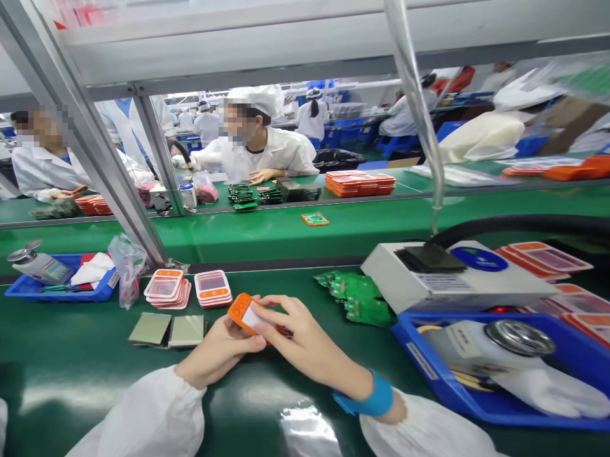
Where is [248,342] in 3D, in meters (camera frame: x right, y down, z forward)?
(-0.065, 0.185, 0.243)

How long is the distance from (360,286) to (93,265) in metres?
0.56

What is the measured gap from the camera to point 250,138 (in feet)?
2.67

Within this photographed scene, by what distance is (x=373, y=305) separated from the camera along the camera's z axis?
1.470ft

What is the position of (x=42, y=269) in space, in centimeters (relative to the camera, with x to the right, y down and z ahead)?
(-52.8, 11.9, 25.1)

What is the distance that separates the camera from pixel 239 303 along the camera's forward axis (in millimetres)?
281

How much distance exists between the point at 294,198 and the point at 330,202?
151mm

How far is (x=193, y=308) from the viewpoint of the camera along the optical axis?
35.9cm

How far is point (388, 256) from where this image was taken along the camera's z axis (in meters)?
0.45

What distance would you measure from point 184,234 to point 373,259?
2.106 ft

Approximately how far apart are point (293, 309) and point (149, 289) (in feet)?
0.87

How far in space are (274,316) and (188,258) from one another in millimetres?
721

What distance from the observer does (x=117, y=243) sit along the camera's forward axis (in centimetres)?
26.6

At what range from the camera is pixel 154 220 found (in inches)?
26.00

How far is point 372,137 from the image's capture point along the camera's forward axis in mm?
4972

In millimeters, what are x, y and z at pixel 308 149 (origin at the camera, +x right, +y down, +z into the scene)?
(5, -475, 1003)

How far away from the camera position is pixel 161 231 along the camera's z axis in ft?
2.26

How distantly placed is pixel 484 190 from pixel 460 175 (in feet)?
0.60
